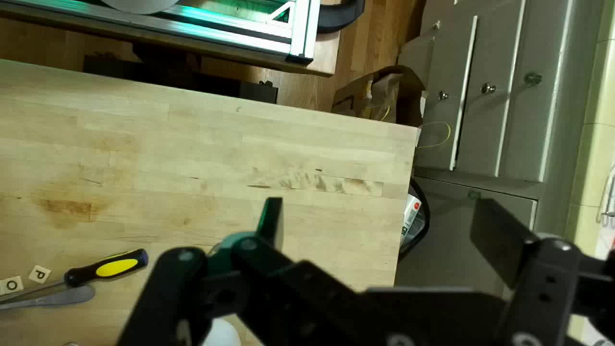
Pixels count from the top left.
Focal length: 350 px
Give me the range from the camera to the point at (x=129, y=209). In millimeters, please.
Maybe 460 mm.
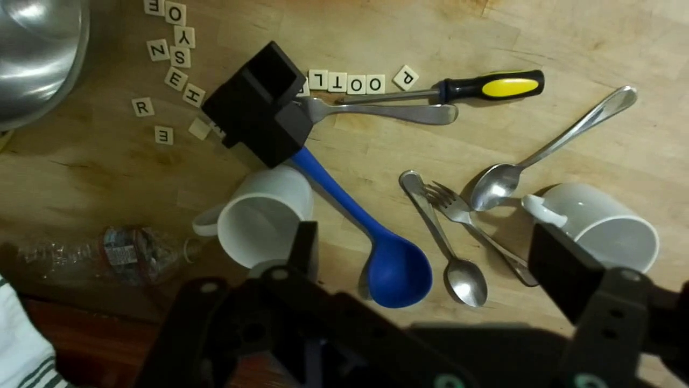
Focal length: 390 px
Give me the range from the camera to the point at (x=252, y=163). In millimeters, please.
Maybe 428 mm.
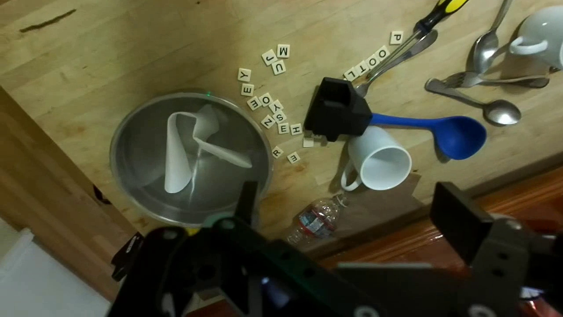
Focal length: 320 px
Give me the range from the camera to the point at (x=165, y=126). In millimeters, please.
Maybe 495 mm.
